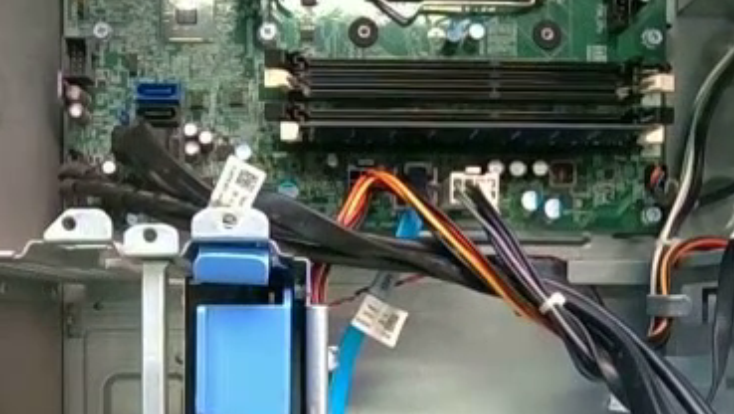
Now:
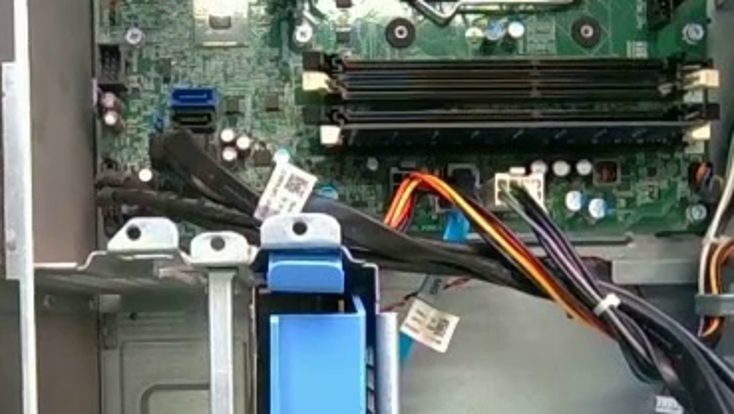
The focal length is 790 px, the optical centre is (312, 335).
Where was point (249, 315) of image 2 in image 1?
[182, 305]
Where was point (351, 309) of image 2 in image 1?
[279, 301]
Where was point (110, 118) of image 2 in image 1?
[75, 110]
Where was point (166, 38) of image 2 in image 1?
[132, 33]
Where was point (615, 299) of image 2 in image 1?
[561, 298]
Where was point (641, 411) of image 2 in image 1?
[595, 408]
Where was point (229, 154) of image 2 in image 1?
[192, 148]
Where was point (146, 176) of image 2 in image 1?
[109, 168]
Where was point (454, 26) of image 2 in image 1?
[417, 27]
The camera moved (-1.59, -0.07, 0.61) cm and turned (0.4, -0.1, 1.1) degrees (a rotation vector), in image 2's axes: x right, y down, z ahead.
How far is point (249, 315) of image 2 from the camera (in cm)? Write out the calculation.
In image 1: (182, 305)
Lens distortion: small
Without the rotation = (182, 305) rotated by (-0.4, 0.1, -1.1) degrees = (183, 313)
Disparity in x = 183 - 249 = -66 px
Pixels from centre = 183 - 312 = -129 px
Depth = (focal length * move right - pixels from centre * move ahead) / disparity = (790 * (-1.59) - (-129) * 0.61) / (-66) = (-1256.1 - (-78.69)) / (-66) = -1177.41 / (-66) = 17.8 cm
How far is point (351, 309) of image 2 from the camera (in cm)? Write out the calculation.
In image 1: (279, 301)
Lens distortion: small
Without the rotation = (279, 301) rotated by (-0.4, 0.1, -1.1) degrees = (280, 307)
Disparity in x = 280 - 351 = -71 px
Pixels from centre = 280 - 312 = -32 px
Depth = (focal length * move right - pixels from centre * move ahead) / disparity = (790 * (-1.59) - (-32) * 0.61) / (-71) = (-1256.1 - (-19.52)) / (-71) = -1236.58 / (-71) = 17.4 cm
